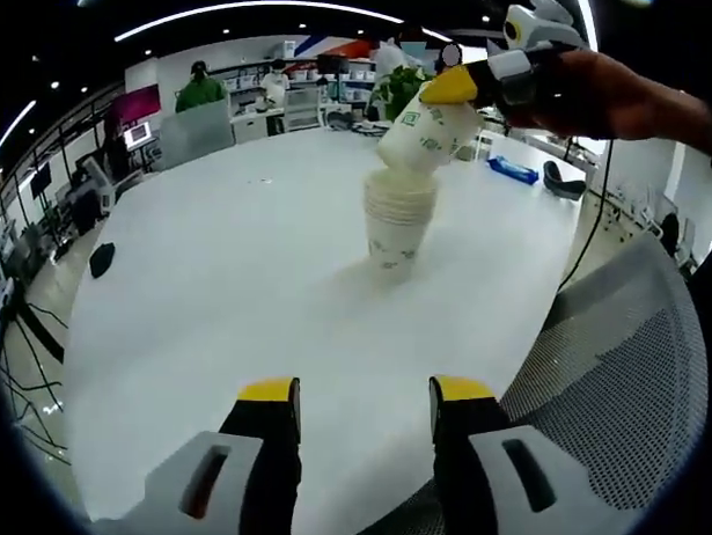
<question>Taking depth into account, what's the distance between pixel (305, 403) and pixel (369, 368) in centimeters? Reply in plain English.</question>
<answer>roughly 7 cm</answer>
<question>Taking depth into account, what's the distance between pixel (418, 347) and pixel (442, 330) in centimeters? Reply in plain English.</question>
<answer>roughly 3 cm</answer>
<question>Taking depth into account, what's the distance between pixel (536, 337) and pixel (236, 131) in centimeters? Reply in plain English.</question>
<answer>roughly 285 cm</answer>
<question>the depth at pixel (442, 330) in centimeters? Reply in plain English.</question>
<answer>The camera is 24 cm from pixel (442, 330).</answer>
